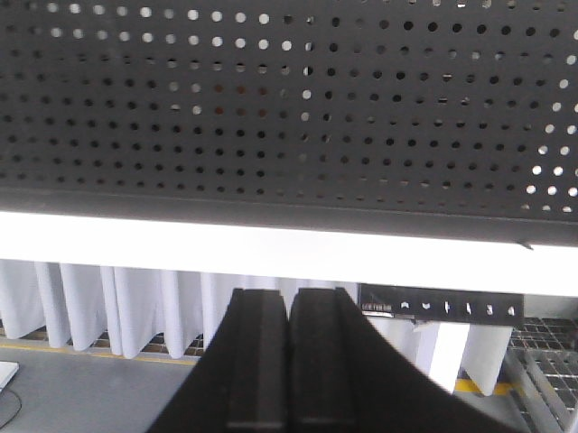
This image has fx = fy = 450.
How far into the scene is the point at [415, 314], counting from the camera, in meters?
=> Close to 0.347 meters.
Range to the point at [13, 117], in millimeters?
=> Roughly 338 millimeters from the viewpoint.
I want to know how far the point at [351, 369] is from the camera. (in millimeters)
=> It's 79 millimeters away.
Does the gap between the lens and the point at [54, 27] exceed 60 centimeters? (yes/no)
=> No.
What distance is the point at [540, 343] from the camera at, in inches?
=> The point at [540, 343] sits about 50.7 inches away.
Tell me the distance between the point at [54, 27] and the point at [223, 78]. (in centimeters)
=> That's roughly 11.9 centimeters.
